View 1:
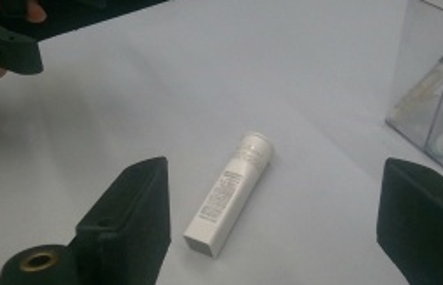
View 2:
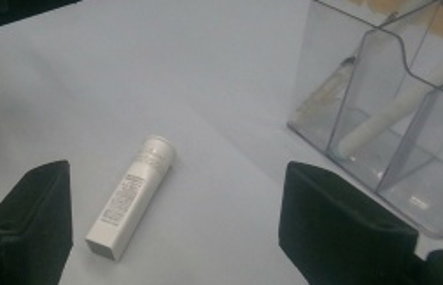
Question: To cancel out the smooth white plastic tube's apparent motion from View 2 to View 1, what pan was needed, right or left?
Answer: right

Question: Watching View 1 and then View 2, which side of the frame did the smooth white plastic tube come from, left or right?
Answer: right

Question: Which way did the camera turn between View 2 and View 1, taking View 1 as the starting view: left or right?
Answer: right

